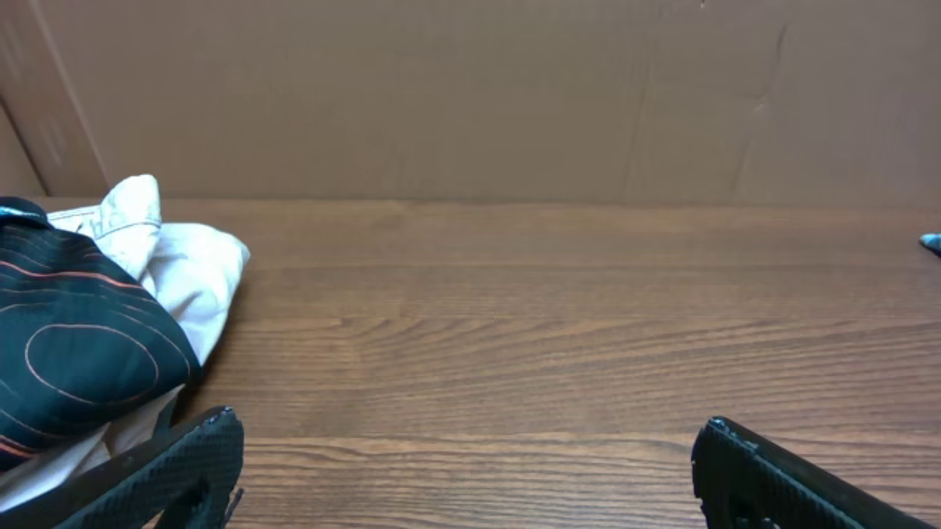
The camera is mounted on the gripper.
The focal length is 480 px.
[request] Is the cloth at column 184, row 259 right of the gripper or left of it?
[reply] My answer: left.
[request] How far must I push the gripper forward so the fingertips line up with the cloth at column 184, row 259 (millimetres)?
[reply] About 252 millimetres along the axis.
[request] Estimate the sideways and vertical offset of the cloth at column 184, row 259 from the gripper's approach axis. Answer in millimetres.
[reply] To center the cloth at column 184, row 259 on the tool axis, the gripper moves 217 millimetres to the left and 81 millimetres down.
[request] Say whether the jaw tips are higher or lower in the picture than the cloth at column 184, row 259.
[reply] In the picture, the jaw tips appear lower than the cloth at column 184, row 259.
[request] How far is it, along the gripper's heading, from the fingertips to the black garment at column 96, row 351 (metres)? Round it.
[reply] Around 0.10 metres to go.
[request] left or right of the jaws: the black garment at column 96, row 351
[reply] Confirmed: left.
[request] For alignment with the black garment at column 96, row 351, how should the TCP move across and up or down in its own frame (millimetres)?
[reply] Shift 165 millimetres to the left and 54 millimetres down.
